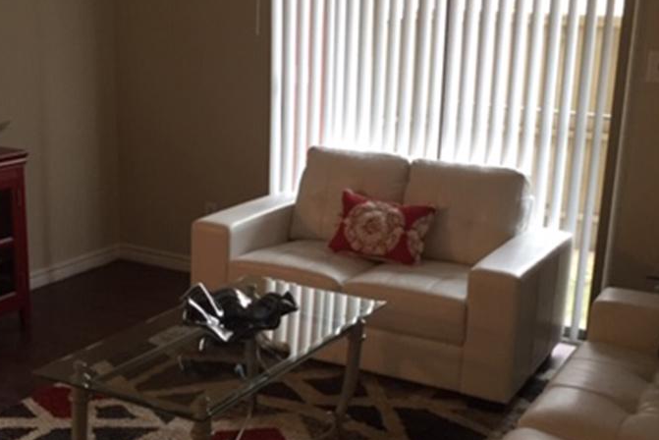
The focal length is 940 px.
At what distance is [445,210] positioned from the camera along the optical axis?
13.6 ft

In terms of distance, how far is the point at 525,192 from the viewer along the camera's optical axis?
4.11 m

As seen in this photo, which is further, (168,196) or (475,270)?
(168,196)

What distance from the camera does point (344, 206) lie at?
13.9 ft

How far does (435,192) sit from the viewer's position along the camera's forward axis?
4.20m

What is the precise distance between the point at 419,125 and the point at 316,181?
1.89ft

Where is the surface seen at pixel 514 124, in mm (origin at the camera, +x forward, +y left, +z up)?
(4320, -841, 435)

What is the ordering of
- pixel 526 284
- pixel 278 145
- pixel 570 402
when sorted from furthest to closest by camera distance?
pixel 278 145 > pixel 526 284 > pixel 570 402

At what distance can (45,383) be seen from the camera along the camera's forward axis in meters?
3.71

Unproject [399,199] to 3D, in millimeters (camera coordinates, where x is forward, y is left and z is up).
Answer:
(4290, -317, 91)

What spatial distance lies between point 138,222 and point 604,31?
2822mm

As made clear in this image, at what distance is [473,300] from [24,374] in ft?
6.07

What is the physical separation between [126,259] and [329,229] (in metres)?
1.69

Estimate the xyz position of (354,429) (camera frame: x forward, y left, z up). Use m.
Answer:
(3.41, -0.09, -0.77)

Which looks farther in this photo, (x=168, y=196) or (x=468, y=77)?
(x=168, y=196)

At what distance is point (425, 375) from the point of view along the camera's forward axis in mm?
3716

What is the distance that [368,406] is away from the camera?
3614 mm

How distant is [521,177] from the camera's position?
4.11m

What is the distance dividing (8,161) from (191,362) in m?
1.76

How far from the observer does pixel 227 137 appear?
16.7 feet

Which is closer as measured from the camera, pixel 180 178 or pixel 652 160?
pixel 652 160

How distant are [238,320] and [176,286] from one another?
7.16ft

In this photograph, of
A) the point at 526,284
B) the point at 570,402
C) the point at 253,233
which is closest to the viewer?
the point at 570,402
